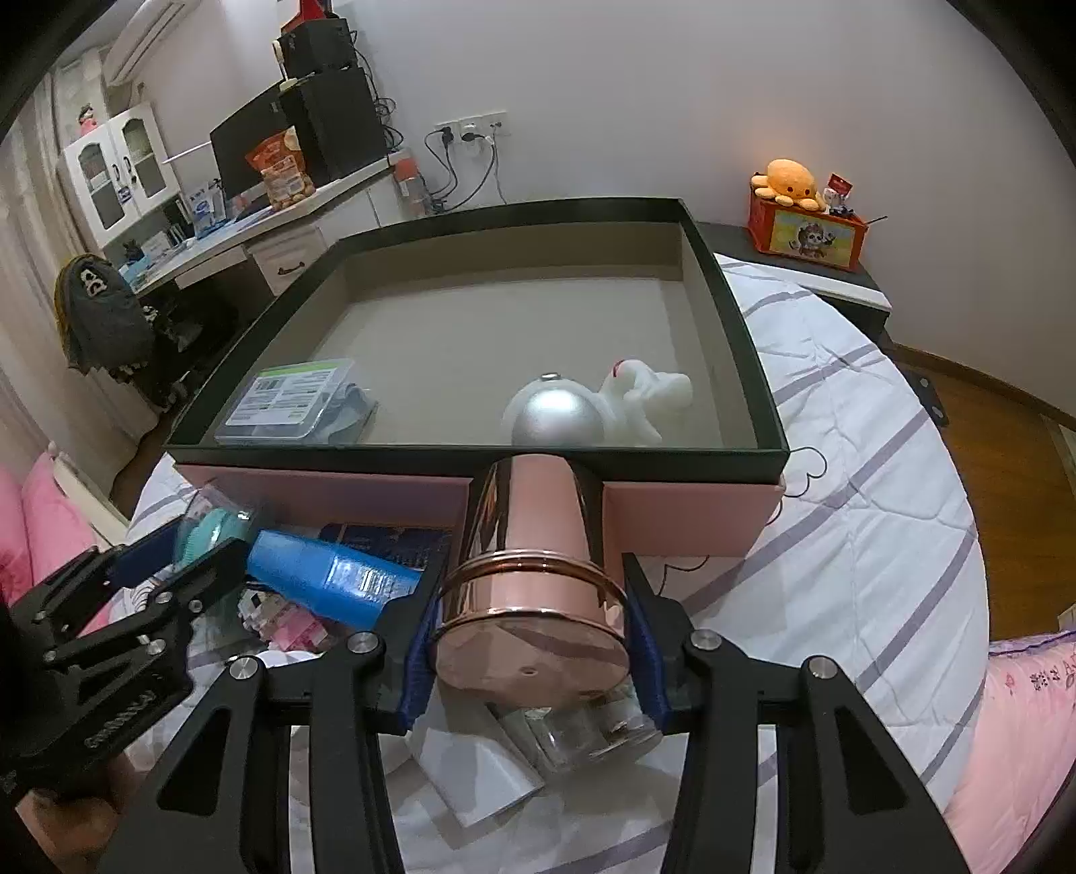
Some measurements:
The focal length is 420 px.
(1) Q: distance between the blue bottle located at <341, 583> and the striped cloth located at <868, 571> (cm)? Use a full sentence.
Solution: distance from the blue bottle located at <341, 583> to the striped cloth located at <868, 571> is roughly 19.7cm
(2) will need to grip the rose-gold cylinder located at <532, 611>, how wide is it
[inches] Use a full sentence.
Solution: The physical width of the rose-gold cylinder located at <532, 611> comes out to 1.4in.
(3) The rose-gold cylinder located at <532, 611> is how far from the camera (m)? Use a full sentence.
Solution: The camera sees the rose-gold cylinder located at <532, 611> at a depth of 0.076m.
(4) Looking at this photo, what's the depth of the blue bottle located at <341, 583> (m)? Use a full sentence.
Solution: The camera sees the blue bottle located at <341, 583> at a depth of 0.119m.
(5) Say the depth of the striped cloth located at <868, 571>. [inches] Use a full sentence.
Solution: The striped cloth located at <868, 571> appears at a camera distance of 4.8in.
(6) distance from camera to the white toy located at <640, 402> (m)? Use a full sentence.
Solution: In this image, the depth of the white toy located at <640, 402> is roughly 0.129m.
